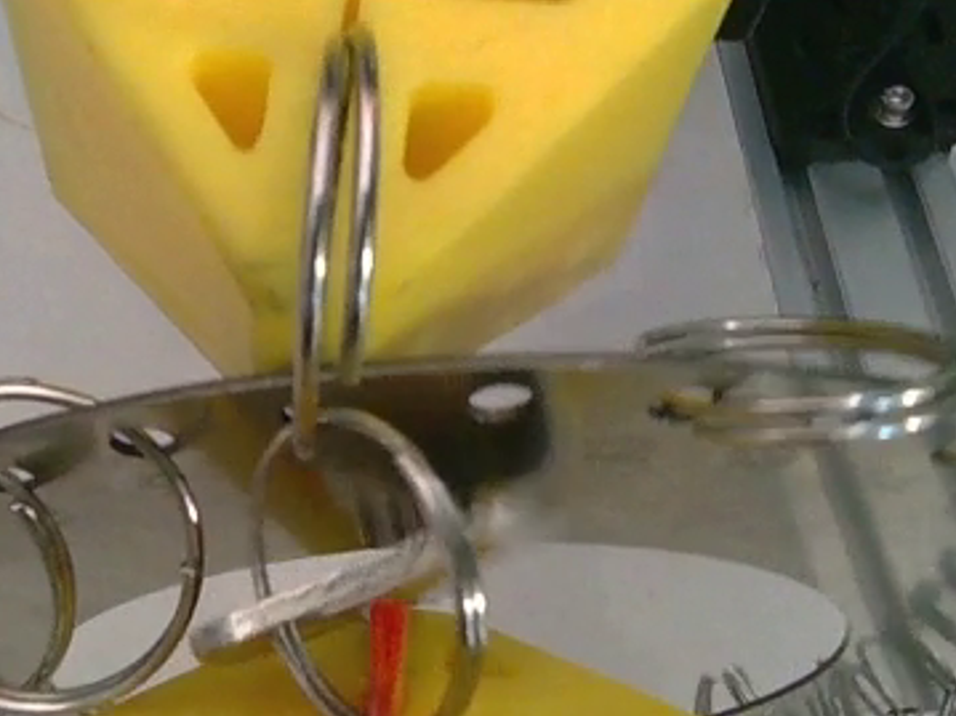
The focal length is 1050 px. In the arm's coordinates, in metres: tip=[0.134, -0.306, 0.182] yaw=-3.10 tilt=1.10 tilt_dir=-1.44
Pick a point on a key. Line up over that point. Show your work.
Key: pixel (382, 712)
Going straight down, the gripper lands at: (388, 667)
Error right in the picture: about 0.004 m
Error up in the picture: about -0.010 m
Picture right, in the arm's axes = (cos(yaw), sin(yaw)) = (cos(-3.10), sin(-3.10)) = (-0.999, -0.042)
Picture up, in the arm's axes = (-sin(yaw), cos(yaw)) = (0.042, -0.999)
Move = error right * picture right + error up * picture up = 0.004 * (-0.999, -0.042) + (-0.010) * (0.042, -0.999) = (-0.004, 0.010) m
Goal = tip + move = (0.134, -0.306) + (-0.004, 0.010) = (0.130, -0.296) m
Distance to move = sqrt((-0.004)^2 + 0.010^2) = 0.011 m
Lined up before the move (within 0.02 m)? 0.011 < 0.02, so yes
